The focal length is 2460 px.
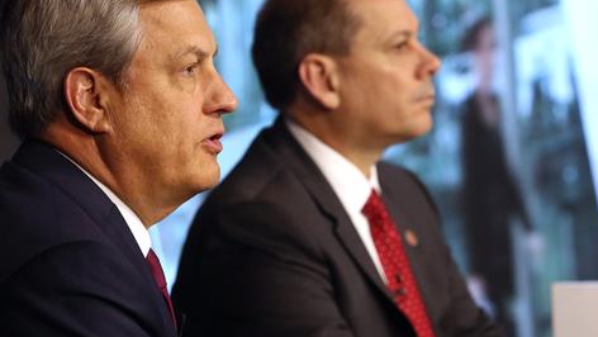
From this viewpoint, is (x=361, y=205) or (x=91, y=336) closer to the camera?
(x=91, y=336)

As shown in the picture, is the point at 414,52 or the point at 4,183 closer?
the point at 4,183

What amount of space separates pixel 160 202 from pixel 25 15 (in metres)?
0.37

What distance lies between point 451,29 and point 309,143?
4317 mm

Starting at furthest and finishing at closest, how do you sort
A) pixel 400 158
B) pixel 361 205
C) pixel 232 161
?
pixel 400 158
pixel 232 161
pixel 361 205

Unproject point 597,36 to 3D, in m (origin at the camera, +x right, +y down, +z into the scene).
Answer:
(1.18, -0.52, 9.72)

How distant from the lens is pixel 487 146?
9.77m

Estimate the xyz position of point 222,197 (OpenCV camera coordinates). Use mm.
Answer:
(-155, 58, 4972)

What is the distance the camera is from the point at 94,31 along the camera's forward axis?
10.8 feet

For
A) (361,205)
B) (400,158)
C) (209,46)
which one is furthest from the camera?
(400,158)

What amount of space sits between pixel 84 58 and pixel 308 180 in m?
1.92

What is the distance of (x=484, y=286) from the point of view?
995cm

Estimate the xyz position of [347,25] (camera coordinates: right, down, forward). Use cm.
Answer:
(11, -33, 563)

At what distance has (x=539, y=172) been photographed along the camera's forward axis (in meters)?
9.88

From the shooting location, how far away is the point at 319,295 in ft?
15.7

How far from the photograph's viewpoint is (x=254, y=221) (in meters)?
4.86

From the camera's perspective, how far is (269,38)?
5.76 m

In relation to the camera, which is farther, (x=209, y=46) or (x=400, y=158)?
(x=400, y=158)

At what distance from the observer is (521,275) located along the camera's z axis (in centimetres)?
993

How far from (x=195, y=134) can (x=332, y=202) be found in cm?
165

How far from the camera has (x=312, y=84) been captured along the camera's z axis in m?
5.54

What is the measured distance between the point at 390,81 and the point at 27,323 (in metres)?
2.82

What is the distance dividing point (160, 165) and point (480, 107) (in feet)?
20.9
